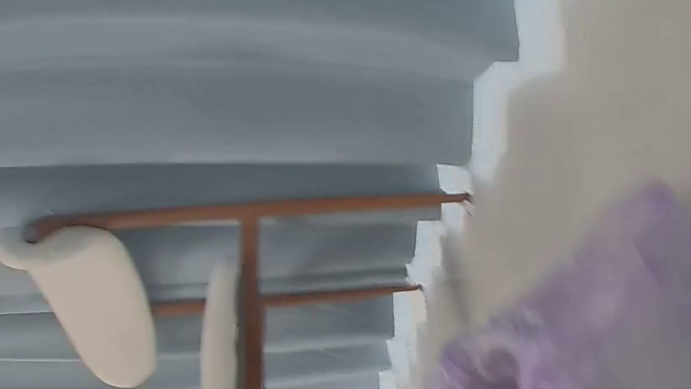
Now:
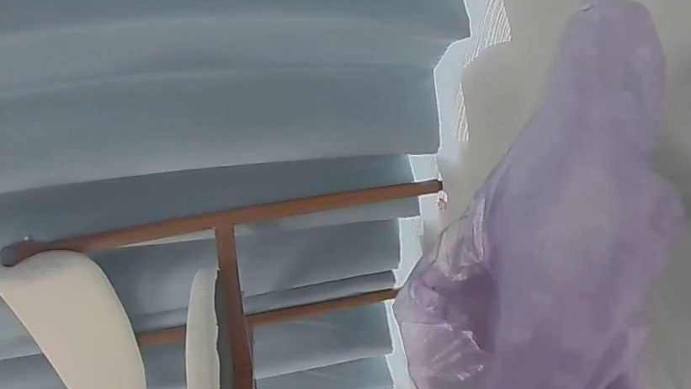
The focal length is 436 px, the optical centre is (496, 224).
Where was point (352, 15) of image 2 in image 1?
[401, 29]
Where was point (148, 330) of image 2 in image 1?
[162, 301]
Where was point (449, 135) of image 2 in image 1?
[485, 151]
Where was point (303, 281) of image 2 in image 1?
[320, 269]
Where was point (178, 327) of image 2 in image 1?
[193, 302]
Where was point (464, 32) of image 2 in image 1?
[514, 55]
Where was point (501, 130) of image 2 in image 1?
[538, 161]
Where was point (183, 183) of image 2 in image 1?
[211, 171]
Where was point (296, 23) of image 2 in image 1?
[343, 32]
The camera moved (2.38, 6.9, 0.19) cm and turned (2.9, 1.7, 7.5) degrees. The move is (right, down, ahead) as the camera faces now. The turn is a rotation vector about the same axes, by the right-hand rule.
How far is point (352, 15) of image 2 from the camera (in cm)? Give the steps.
Match in image 1: (401, 29)
Lens distortion: too large to triangulate
Depth ~ 50.7 cm
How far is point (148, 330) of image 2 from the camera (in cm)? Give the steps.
Match in image 1: (162, 301)
Lens distortion: too large to triangulate
Depth ~ 71.0 cm
